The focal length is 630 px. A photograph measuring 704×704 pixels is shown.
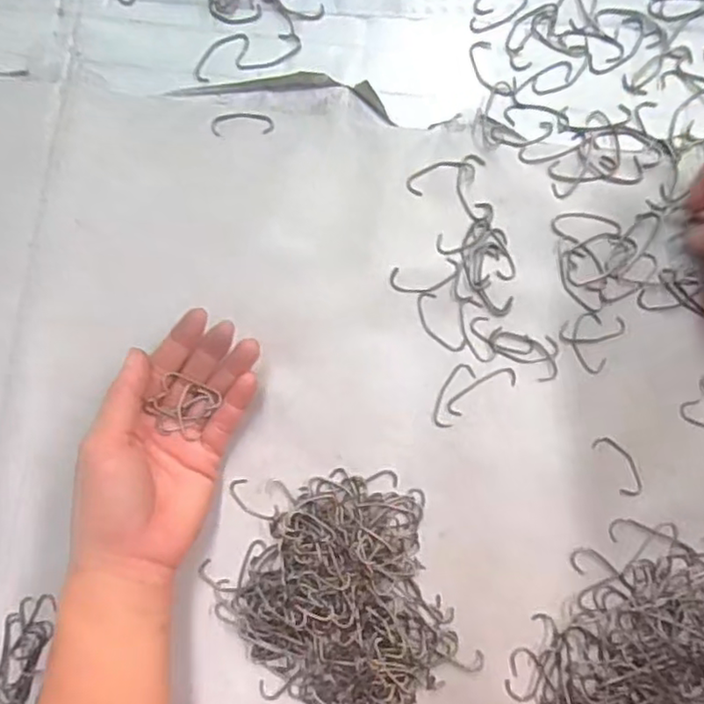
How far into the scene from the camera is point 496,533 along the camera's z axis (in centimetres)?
34.7

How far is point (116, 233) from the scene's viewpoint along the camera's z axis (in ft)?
1.253

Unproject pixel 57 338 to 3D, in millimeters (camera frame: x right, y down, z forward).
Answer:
(-177, -8, 380)

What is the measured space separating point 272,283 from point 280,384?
60mm

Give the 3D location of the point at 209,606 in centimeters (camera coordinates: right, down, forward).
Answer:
(-8.1, 14.4, 35.9)

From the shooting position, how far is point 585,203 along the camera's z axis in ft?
1.154

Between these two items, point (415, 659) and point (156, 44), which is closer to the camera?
point (415, 659)

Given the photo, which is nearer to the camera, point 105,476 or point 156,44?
point 105,476

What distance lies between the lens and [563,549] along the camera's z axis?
1.120 ft

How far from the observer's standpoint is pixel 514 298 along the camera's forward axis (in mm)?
353

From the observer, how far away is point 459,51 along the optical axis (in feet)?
1.209

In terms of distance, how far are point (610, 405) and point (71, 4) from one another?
0.413 metres

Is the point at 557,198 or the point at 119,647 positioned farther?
the point at 557,198

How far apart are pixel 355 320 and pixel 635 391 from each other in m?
0.158

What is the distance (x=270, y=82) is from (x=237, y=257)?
0.354 ft

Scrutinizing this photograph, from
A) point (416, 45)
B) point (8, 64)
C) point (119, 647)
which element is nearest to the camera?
point (119, 647)

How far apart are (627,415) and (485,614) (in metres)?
0.132

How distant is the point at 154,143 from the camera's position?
38.8cm

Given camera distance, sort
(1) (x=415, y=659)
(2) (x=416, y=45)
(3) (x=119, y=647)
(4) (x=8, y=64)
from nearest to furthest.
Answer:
(3) (x=119, y=647)
(1) (x=415, y=659)
(2) (x=416, y=45)
(4) (x=8, y=64)

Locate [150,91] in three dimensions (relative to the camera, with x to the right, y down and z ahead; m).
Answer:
(-0.125, -0.161, 0.392)

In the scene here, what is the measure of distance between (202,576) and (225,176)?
23.5 centimetres

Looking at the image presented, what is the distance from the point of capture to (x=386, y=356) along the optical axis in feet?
1.178

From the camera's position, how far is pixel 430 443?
13.88 inches
